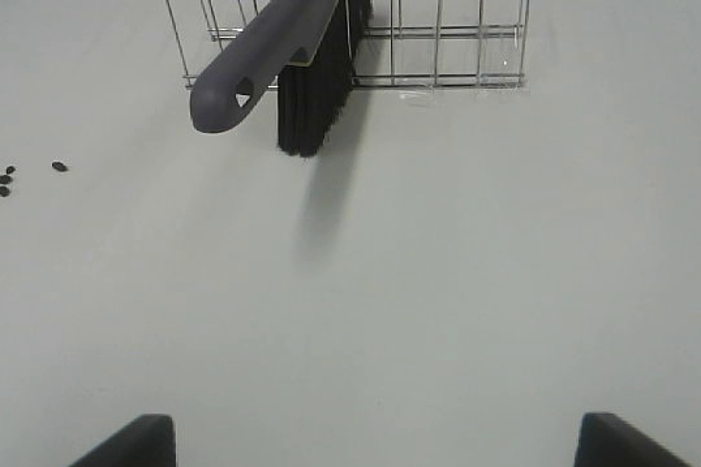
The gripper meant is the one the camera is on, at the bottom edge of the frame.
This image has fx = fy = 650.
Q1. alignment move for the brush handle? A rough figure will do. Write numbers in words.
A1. left: five centimetres, up: seven centimetres

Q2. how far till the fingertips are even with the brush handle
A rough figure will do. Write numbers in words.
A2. thirty-four centimetres

